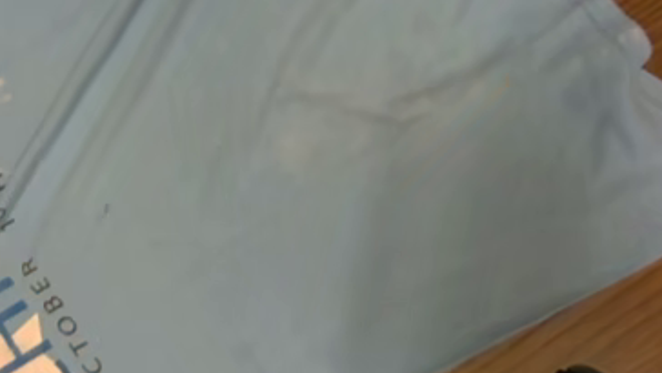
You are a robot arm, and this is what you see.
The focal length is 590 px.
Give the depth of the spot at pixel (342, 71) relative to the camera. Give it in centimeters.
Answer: Around 38.4 cm.
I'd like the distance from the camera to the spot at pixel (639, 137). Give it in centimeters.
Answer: Around 36.8 cm.
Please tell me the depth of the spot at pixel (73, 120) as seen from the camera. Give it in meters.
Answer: Around 0.404 m.
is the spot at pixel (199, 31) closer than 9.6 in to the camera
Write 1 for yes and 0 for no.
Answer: 0
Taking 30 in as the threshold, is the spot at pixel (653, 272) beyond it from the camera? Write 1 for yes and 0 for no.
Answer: 0
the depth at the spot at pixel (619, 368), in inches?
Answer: Around 14.9 in.
